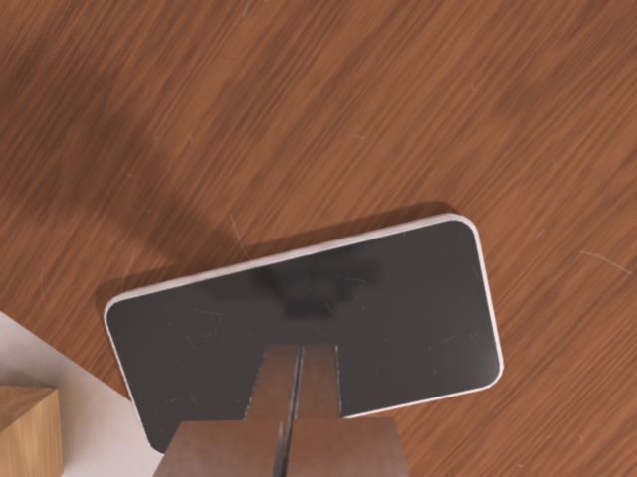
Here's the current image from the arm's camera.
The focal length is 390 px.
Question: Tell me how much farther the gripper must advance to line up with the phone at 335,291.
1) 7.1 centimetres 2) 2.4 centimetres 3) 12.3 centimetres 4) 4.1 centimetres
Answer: 2

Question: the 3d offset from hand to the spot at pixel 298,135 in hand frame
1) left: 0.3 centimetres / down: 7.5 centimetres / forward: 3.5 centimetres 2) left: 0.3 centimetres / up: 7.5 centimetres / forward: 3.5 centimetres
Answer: 2

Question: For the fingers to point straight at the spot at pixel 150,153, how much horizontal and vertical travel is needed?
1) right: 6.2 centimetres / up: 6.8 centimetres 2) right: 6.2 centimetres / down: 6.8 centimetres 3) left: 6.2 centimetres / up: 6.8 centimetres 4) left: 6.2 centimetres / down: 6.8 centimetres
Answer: 3

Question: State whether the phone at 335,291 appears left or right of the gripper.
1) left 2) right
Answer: 2

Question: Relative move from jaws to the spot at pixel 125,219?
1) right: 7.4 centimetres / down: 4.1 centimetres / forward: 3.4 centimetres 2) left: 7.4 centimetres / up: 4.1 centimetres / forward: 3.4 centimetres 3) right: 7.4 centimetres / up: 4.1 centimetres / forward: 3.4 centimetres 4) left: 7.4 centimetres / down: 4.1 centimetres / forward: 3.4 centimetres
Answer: 2

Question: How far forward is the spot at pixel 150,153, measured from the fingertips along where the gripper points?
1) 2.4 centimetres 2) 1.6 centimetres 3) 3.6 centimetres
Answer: 3

